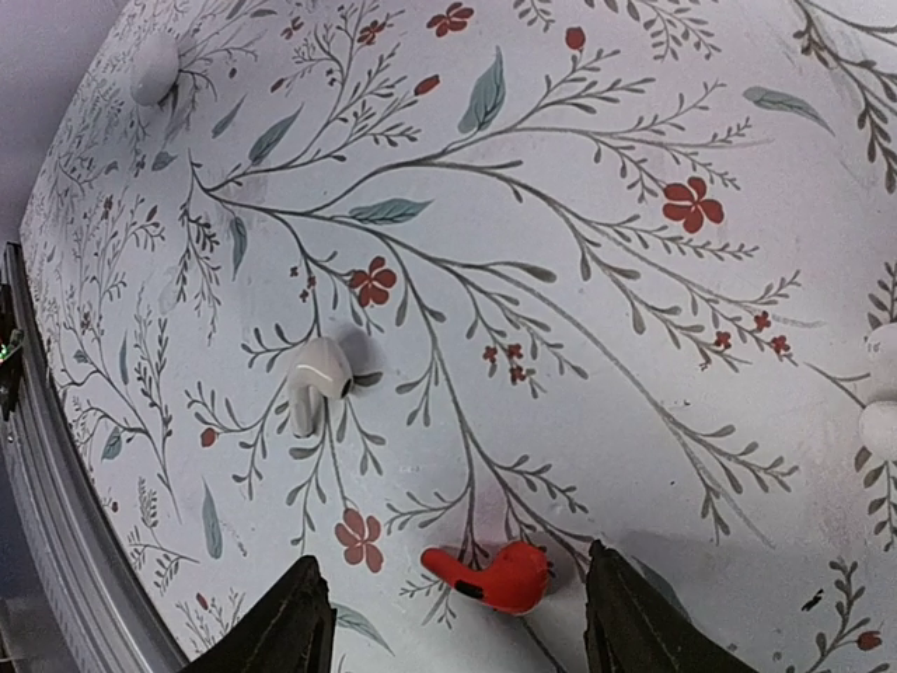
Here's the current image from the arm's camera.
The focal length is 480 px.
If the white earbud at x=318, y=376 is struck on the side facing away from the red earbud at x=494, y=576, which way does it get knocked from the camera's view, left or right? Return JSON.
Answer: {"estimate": "right"}
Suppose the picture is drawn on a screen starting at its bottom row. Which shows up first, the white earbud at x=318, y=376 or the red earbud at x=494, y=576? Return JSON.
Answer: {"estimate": "the red earbud"}
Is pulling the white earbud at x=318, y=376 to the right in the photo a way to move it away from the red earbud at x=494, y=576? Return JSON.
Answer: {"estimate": "no"}
